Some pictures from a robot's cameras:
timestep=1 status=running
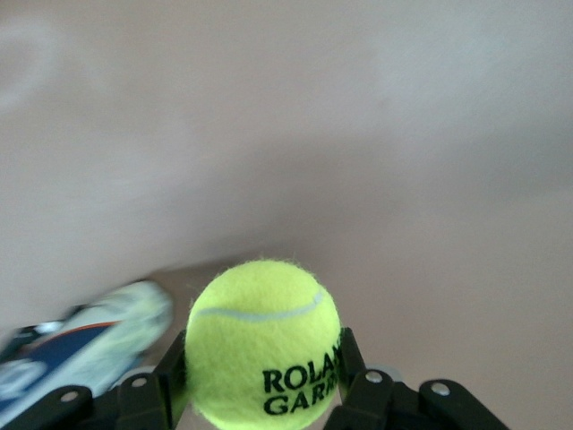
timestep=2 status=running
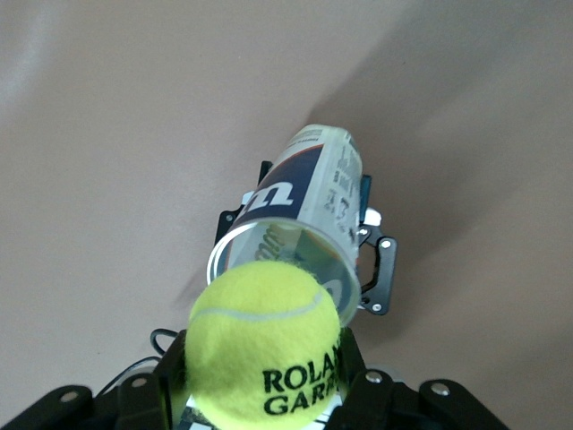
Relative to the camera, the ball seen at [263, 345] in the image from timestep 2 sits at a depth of 4.5 in.
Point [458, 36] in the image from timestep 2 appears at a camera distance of 11.3 in.
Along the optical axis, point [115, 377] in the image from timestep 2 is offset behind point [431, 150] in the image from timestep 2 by 9.8 in.
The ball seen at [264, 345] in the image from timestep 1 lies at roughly 4.6 in from the camera.
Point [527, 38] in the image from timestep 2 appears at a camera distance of 11.1 in.
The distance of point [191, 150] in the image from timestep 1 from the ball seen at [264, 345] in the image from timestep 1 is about 12.0 in.
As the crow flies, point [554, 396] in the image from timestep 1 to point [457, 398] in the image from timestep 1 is 16.2 in.
